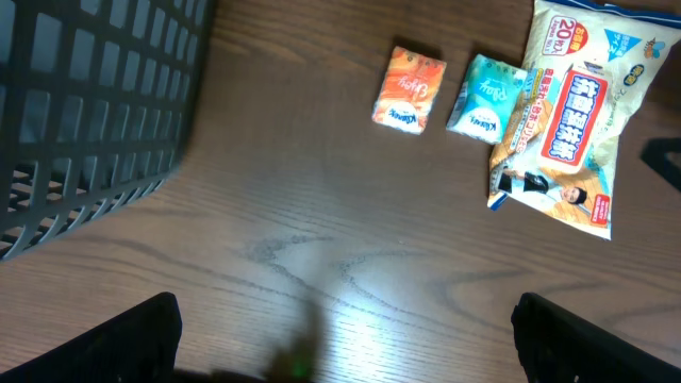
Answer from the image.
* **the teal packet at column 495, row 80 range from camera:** 33cm
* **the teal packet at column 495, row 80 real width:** 5cm
